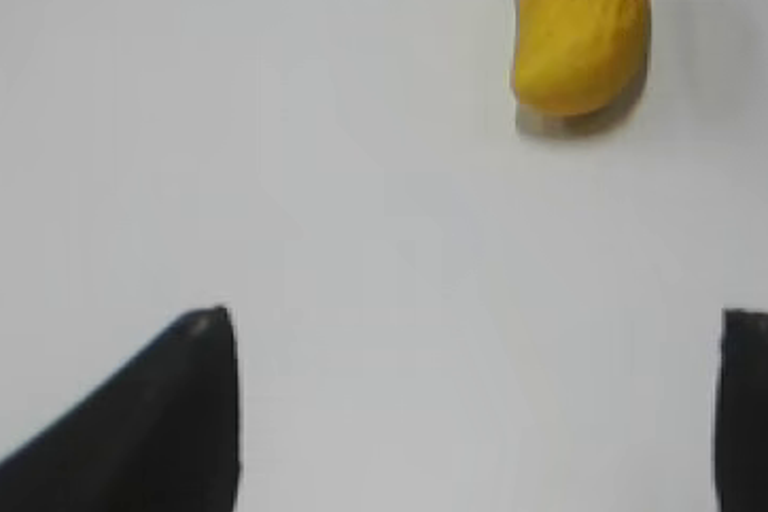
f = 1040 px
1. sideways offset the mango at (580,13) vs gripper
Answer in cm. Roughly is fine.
Right by 5cm
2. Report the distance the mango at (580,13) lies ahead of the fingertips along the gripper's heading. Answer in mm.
327mm
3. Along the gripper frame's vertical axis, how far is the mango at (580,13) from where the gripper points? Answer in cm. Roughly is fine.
Down by 4cm
